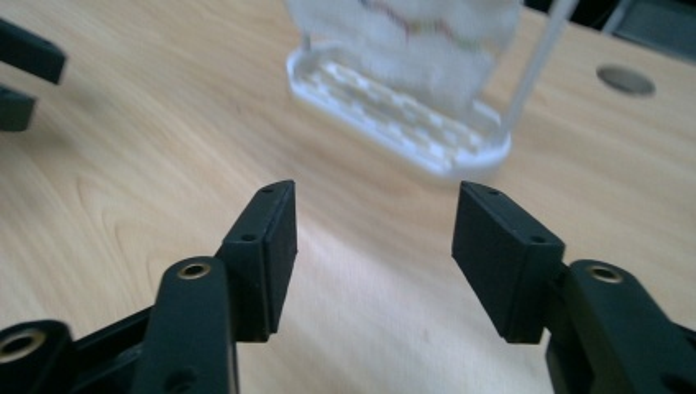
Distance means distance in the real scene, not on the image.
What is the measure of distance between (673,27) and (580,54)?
129.7cm

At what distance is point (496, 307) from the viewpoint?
0.082 m

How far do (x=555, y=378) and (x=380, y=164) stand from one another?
176 mm

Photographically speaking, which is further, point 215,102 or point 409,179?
point 215,102

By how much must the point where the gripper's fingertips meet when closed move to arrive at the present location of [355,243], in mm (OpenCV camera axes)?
(-5, 19, 80)

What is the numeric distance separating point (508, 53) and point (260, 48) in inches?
9.22

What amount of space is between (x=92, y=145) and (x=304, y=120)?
0.138 meters

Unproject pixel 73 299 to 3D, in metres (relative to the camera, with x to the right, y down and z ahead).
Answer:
(-0.127, 0.048, 0.164)

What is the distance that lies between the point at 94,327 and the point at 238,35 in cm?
27.1

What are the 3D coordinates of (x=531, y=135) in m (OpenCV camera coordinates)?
(0.136, -0.045, 0.263)

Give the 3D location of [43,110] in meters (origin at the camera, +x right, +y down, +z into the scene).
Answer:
(-0.211, -0.060, 0.246)

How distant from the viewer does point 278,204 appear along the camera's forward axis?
0.288 feet

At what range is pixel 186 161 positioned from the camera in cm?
22.4

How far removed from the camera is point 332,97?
255 millimetres

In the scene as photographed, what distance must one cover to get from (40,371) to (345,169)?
188mm

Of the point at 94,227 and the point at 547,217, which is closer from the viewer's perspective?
the point at 94,227

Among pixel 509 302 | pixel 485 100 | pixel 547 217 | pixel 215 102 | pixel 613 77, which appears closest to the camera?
pixel 509 302

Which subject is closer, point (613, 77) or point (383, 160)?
point (383, 160)

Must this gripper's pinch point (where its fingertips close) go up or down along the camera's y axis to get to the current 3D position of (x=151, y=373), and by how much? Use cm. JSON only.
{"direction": "down", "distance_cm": 1.7}

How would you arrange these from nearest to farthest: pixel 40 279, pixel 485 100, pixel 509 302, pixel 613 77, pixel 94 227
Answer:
pixel 509 302, pixel 40 279, pixel 94 227, pixel 485 100, pixel 613 77

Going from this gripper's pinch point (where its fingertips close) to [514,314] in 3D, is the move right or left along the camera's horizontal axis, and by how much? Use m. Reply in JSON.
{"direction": "right", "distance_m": 0.027}

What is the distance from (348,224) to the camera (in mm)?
201

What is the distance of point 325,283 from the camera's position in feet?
0.580

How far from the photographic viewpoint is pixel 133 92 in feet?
0.870

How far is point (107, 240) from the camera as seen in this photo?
184mm

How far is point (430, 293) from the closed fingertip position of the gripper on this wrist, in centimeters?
8.3

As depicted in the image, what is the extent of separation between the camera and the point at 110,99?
0.259 meters
